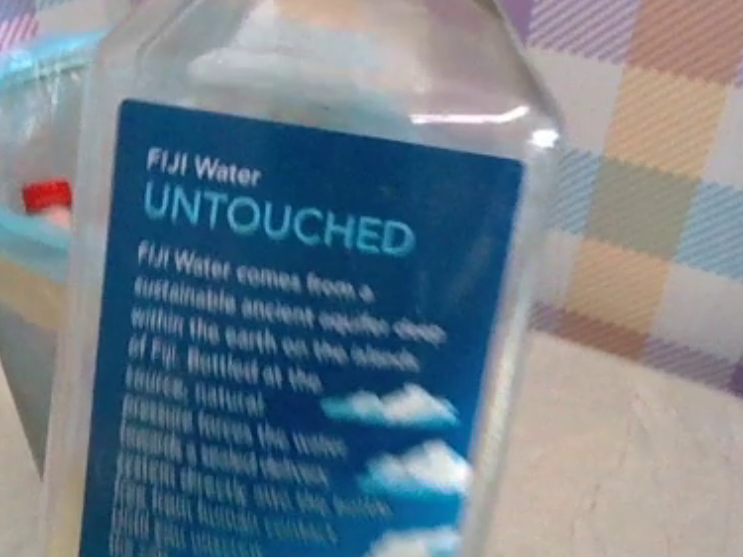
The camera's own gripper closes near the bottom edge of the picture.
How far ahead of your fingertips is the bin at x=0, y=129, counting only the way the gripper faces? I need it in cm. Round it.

38 cm

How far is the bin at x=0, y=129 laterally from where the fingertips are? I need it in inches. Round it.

Left by 8 in

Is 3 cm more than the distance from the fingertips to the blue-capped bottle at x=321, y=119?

No

